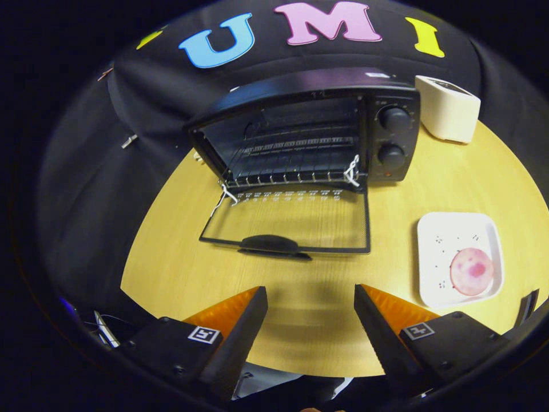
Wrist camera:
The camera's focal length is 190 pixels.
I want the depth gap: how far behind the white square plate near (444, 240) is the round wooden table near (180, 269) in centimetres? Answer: 14.9
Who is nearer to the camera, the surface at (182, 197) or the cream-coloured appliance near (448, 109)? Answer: cream-coloured appliance near (448, 109)
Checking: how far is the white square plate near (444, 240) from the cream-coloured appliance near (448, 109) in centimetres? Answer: 32.8
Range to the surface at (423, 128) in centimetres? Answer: 34.0
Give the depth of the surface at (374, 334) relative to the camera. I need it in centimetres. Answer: 7.3
